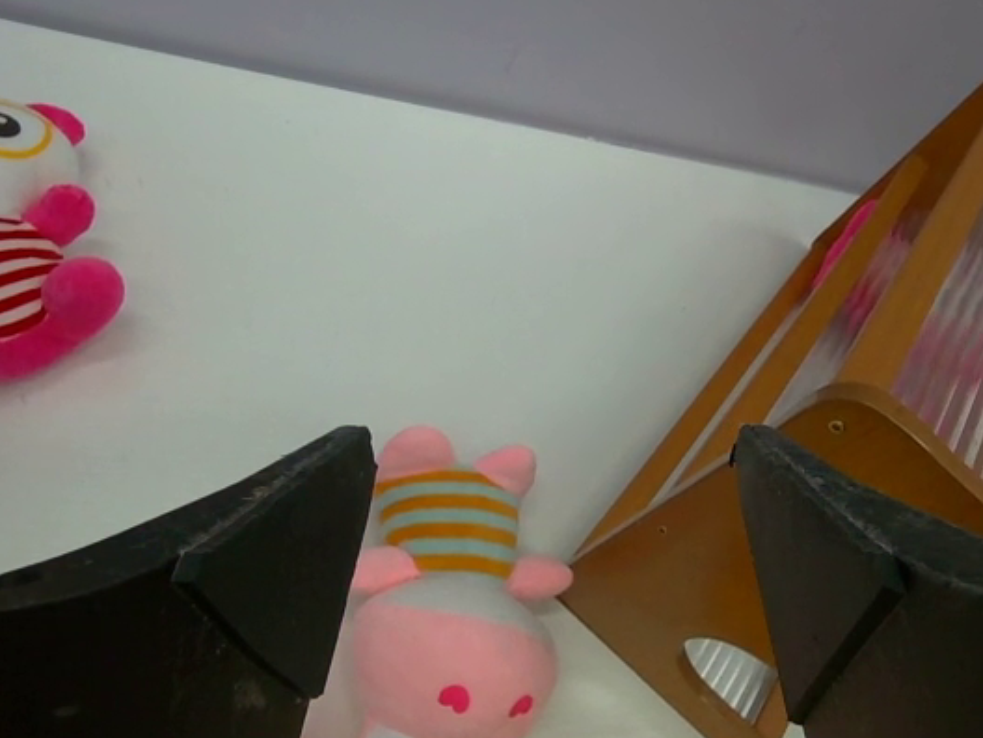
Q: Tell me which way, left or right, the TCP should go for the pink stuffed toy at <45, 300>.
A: left
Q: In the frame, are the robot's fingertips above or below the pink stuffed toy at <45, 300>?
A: The robot's fingertips appear below the pink stuffed toy at <45, 300> in the frame.
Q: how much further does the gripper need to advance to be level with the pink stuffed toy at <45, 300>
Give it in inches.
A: 7.7 inches ahead.
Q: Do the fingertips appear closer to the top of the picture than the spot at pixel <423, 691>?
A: Yes.
